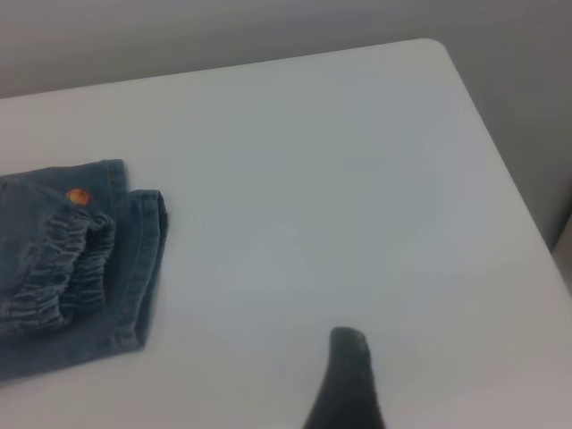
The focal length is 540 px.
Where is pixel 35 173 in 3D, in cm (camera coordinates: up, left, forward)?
(4.5, 24.3, 54.2)

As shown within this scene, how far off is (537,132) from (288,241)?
1.759 feet

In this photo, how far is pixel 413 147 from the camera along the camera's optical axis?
532 mm

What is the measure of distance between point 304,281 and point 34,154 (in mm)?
329

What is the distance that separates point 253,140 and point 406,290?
0.23 meters

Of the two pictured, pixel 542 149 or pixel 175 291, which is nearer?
pixel 175 291

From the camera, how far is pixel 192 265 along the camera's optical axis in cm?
47.7

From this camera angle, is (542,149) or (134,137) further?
(542,149)

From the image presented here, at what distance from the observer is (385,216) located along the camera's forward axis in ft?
1.59

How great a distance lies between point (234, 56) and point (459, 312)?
44.3 cm

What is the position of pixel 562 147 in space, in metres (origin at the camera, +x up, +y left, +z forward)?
(0.111, -0.438, 0.855)

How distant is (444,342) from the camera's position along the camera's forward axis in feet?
1.35

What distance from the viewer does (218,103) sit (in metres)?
0.60

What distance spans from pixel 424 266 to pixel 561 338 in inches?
4.35

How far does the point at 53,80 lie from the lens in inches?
28.71

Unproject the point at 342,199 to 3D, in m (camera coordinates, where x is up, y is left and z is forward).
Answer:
(0.018, -0.057, 0.501)

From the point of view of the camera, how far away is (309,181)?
519 mm

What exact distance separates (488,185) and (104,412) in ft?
1.23

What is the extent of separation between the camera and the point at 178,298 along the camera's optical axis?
0.46 m

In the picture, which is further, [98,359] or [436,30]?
[436,30]

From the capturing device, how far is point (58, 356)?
1.406ft
